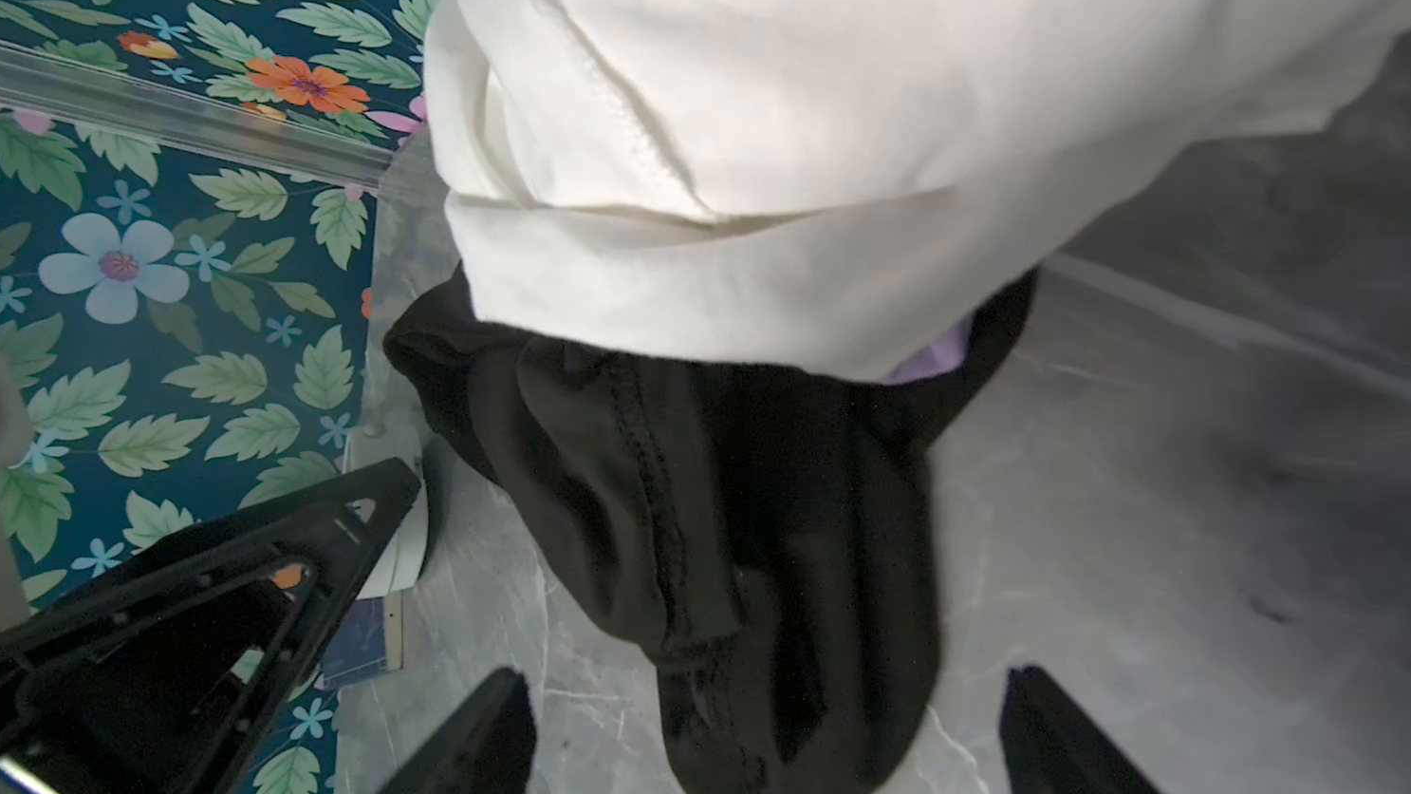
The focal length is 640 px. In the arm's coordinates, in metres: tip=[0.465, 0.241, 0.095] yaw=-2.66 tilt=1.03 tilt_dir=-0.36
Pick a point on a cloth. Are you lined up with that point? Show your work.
Cloth: pixel (824, 34)
Where the gripper would land if it went straight down: (1004, 627)
Error right in the image ≈ 0.024 m (measured parallel to the ground, though from here the point appears left of the landing spot)
Error up in the image ≈ 0.089 m
Image right, in the arm's axes = (cos(yaw), sin(yaw)) = (cos(-2.66), sin(-2.66)) = (-0.886, -0.463)
Image up, in the arm's axes = (-sin(yaw), cos(yaw)) = (0.463, -0.886)
Move = error right × image right + error up × image up = 0.024 × (-0.886, -0.463) + 0.089 × (0.463, -0.886) = (0.020, -0.090) m
New position = tip + move = (0.465, 0.241) + (0.020, -0.090) = (0.485, 0.151) m
Distance to move = √(0.020² + (-0.090)²) = 0.092 m
Lined up (within 0.02 m)? 0.092 ≥ 0.02, so no
